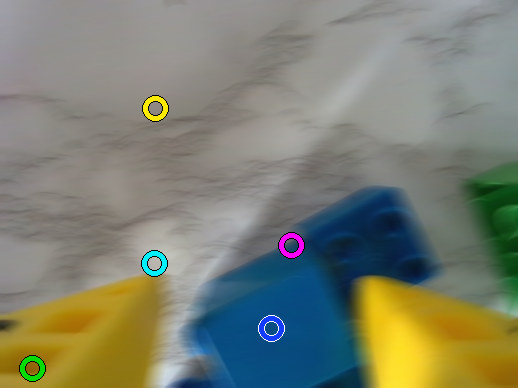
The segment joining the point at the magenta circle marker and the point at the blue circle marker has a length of 3.3 cm.
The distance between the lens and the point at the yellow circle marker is 11.2 cm.
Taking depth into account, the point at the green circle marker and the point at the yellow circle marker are 8.3 cm apart.
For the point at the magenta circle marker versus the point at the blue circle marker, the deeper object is the point at the magenta circle marker.
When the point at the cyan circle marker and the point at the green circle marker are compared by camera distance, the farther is the point at the cyan circle marker.
